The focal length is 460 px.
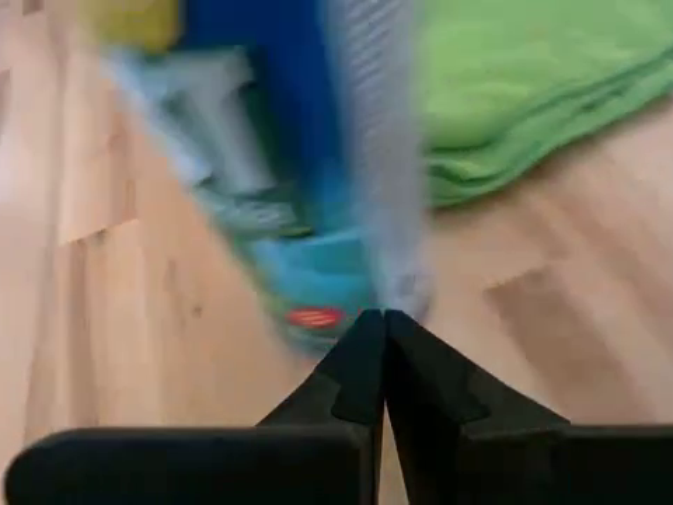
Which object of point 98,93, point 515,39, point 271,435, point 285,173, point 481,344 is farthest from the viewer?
point 98,93

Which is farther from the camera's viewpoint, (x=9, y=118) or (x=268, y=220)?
(x=9, y=118)

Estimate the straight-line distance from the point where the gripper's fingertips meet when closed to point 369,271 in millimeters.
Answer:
20

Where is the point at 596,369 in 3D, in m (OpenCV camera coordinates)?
(0.089, 0.040, 0.154)

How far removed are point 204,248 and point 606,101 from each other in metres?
0.20

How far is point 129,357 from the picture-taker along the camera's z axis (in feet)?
0.63

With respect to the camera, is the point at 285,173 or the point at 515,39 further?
the point at 515,39

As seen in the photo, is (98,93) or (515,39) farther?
(98,93)

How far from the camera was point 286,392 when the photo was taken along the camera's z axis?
17.1 centimetres

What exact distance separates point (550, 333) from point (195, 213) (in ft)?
0.56

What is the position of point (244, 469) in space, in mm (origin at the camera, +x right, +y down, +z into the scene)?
(-7, 17, 35)

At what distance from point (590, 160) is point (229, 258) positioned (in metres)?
0.17

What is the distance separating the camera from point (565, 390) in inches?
6.01

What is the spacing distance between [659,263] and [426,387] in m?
0.15

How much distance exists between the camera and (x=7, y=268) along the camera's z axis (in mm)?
237

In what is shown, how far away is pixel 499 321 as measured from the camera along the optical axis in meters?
0.17

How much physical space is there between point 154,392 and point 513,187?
0.17 metres

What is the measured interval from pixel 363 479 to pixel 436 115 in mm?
194

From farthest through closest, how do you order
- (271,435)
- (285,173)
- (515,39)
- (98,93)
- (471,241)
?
(98,93) → (515,39) → (471,241) → (285,173) → (271,435)

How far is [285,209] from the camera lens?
0.11 metres

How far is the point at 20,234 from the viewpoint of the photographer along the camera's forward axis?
0.25 m

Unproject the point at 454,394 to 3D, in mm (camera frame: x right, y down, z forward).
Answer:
(17, 20, 65)

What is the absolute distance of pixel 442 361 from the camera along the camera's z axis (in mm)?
77

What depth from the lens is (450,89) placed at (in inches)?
8.61

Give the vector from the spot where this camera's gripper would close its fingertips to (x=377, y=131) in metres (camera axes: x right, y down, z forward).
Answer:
(-0.004, -0.044, -0.016)

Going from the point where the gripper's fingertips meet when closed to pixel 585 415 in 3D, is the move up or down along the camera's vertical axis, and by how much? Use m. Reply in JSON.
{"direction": "down", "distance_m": 0.034}

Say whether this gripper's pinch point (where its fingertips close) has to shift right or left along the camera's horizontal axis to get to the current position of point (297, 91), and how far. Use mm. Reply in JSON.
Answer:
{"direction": "left", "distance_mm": 19}
